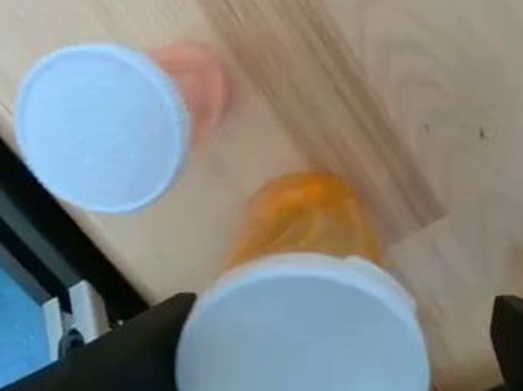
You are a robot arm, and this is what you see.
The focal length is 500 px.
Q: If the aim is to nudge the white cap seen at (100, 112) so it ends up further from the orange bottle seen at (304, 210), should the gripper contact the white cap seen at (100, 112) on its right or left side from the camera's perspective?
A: right
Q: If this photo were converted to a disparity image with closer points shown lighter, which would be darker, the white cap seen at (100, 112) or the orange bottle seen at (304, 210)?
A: the orange bottle
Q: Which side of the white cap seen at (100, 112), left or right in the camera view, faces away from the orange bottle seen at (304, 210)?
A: left
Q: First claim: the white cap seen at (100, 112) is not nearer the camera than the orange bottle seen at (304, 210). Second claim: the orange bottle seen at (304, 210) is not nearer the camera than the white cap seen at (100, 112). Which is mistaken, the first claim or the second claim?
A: the first claim
